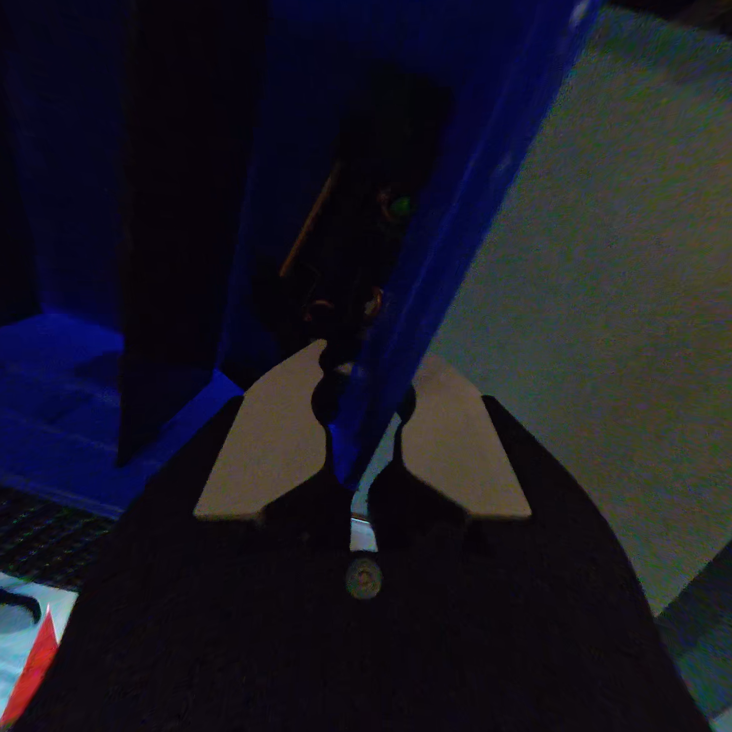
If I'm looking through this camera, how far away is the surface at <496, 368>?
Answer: The camera is 198 mm from the surface at <496, 368>.
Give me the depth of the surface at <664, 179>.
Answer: I'd say 154 mm.
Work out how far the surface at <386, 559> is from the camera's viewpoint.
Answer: It's roughly 52 mm from the lens.
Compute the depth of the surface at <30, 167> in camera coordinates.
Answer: That's 163 mm.
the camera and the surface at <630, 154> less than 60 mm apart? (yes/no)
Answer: No.
